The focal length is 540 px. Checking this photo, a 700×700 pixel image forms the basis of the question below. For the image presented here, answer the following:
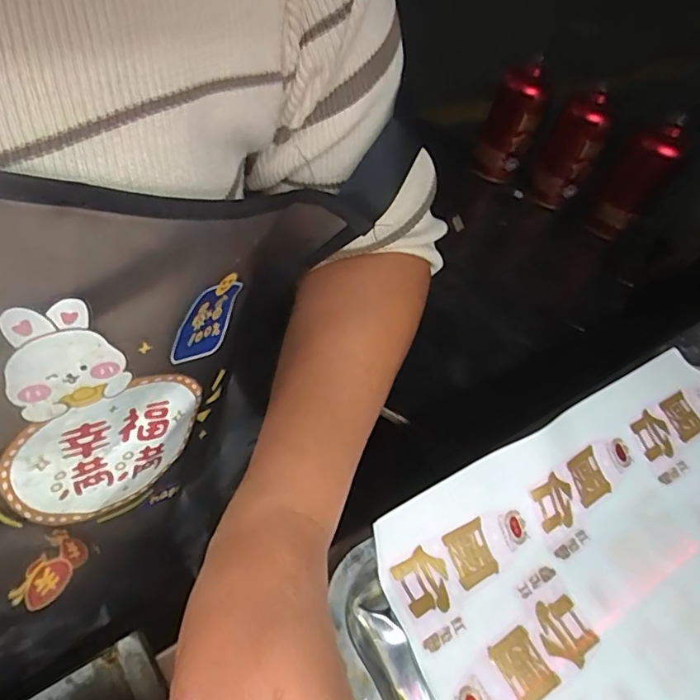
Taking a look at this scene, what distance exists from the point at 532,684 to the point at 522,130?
2.574 ft

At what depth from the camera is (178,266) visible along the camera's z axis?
0.654ft

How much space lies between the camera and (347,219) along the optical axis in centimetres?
26.8

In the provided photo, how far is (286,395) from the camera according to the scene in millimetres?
256

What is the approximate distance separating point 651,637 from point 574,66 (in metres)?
0.796

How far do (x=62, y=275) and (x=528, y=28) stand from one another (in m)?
0.882

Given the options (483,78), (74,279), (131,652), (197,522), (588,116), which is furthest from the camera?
(483,78)

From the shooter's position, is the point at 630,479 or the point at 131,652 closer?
the point at 131,652

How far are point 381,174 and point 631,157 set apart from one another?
0.689m

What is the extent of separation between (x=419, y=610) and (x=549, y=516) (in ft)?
0.332

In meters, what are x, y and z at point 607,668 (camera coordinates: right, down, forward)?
(0.134, 0.165, 0.281)

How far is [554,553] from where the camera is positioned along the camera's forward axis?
1.019ft

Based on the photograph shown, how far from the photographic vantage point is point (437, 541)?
290 mm

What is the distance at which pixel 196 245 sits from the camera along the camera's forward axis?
0.199m

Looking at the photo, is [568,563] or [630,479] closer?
[568,563]

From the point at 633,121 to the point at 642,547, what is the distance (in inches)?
26.26

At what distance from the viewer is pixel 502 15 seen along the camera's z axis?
0.856 meters

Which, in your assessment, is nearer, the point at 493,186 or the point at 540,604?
the point at 540,604

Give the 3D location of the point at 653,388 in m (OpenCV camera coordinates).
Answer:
(0.212, 0.027, 0.379)

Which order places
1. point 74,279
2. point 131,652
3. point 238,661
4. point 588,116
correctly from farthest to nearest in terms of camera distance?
point 588,116 → point 131,652 → point 74,279 → point 238,661

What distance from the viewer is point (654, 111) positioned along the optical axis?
733 millimetres

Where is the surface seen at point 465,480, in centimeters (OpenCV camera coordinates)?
(6.5, 7.3, 30.4)

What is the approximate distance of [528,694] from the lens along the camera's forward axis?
26.5cm
